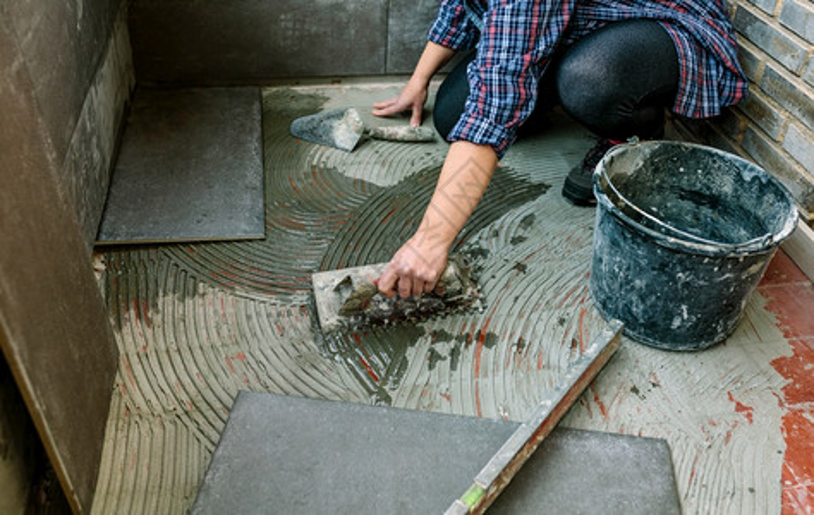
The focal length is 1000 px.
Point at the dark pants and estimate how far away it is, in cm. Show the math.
Position in the image: (595, 83)
Opposite edges: (435, 105), (679, 71)
Size in pixels = √((679 − 435)² + (105 − 71)²) = 246 px
Real size ≈ 43.4 cm
Distance = focal length × real size ÷ size in pixels = 1000 × 43.4 ÷ 246 = 176.4 cm
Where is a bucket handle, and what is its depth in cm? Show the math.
Position in the image: (682, 232)
Opposite edges: (600, 174), (766, 246)
Size in pixels = √((766 − 600)² + (246 − 174)²) = 181 px
Real size ≈ 26.6 cm
Distance = focal length × real size ÷ size in pixels = 1000 × 26.6 ÷ 181 = 147.0 cm
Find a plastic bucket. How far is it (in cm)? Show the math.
Position in the image: (682, 239)
Opposite edges: (641, 342), (718, 150)
Size in pixels = √((718 − 641)² + (342 − 150)²) = 207 px
Real size ≈ 33.1 cm
Distance = focal length × real size ÷ size in pixels = 1000 × 33.1 ÷ 207 = 159.9 cm
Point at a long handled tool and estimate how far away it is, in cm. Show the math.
Position in the image: (352, 129)
Opposite edges: (291, 126), (433, 134)
Size in pixels = √((433 − 291)² + (134 − 126)²) = 142 px
Real size ≈ 30.0 cm
Distance = focal length × real size ÷ size in pixels = 1000 × 30.0 ÷ 142 = 211.3 cm
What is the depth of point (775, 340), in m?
1.644
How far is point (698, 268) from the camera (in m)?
1.513
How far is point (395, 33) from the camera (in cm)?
227.3
